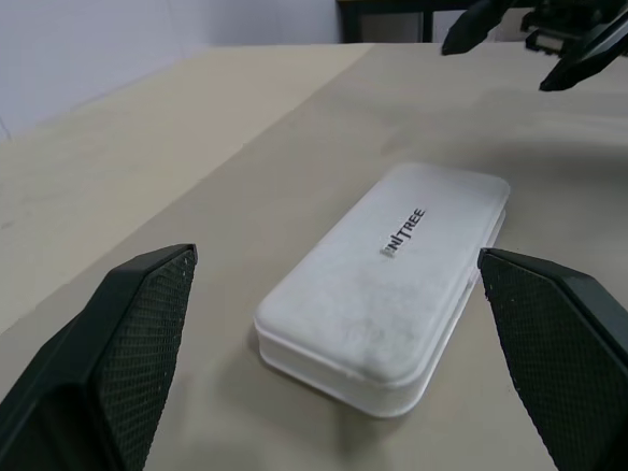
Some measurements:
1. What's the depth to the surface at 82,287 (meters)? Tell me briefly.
Roughly 0.273 m.
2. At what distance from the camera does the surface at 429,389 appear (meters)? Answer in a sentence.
It's roughly 0.185 m from the lens.
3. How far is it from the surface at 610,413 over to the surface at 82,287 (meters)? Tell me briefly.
0.288 m or so.
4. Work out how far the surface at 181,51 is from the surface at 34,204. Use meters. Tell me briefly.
Roughly 0.540 m.
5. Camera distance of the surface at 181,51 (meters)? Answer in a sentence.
It's 0.809 m away.
